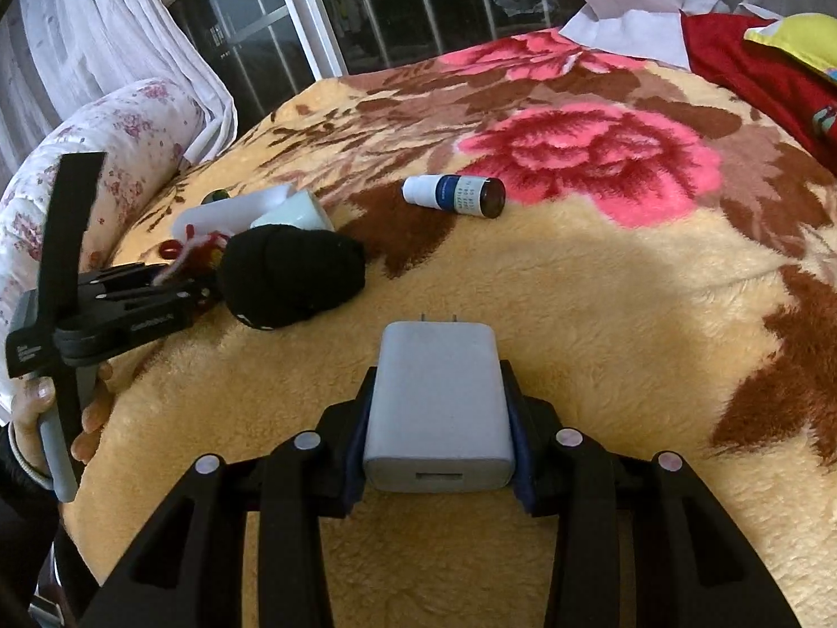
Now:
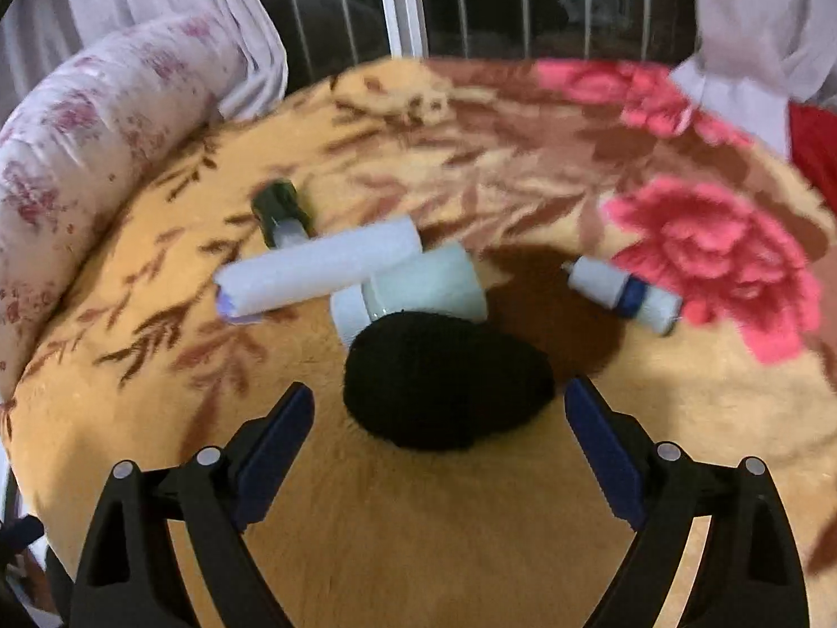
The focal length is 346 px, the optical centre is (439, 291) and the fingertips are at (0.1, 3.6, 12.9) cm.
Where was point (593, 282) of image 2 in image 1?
[417, 191]
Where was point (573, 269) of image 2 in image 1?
[403, 186]
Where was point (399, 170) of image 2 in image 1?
[304, 164]
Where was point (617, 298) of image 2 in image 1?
[435, 196]
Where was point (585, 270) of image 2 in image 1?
[411, 184]
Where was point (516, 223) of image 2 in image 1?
[377, 173]
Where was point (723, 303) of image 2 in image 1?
[572, 183]
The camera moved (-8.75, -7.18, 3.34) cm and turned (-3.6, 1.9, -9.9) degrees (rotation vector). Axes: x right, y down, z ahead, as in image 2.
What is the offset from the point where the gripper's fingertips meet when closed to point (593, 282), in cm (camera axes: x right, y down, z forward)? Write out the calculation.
Same point in image 1: (417, 191)
Lens distortion: small
Without the rotation = (417, 191) rotated by (3.6, -1.9, 9.9) degrees = (425, 163)
Parallax in x = 425 - 593 = -168 px
Pixels from centre = 425 - 439 = -14 px
Depth = (focal length * move right - pixels from centre * move ahead) / parallax = (346 * (-8.75) - (-14) * 3.34) / (-168) = (-3027.5 - (-46.76)) / (-168) = -2980.74 / (-168) = 17.7 cm
Right of the camera ≈ 8.5 cm
Down from the camera ≈ -0.5 cm
Offset = (right, down, depth) - fingertips = (8.5, -0.5, 17.7) - (0.1, 3.6, 12.9) = (8.4, -4.1, 4.8) cm
Between the fingers? no
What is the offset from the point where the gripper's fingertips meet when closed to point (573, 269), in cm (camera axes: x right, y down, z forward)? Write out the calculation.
Same point in image 1: (403, 186)
Lens distortion: small
Without the rotation = (403, 186) rotated by (3.6, -1.9, 9.9) degrees = (411, 156)
Parallax in x = 411 - 573 = -162 px
Pixels from centre = 411 - 439 = -28 px
Depth = (focal length * move right - pixels from centre * move ahead) / parallax = (346 * (-8.75) - (-28) * 3.34) / (-162) = (-3027.5 - (-93.52)) / (-162) = -2933.98 / (-162) = 18.1 cm
Right of the camera ≈ 7.4 cm
Down from the camera ≈ -1.2 cm
Offset = (right, down, depth) - fingertips = (7.4, -1.2, 18.1) - (0.1, 3.6, 12.9) = (7.3, -4.8, 5.2) cm
Between the fingers? no
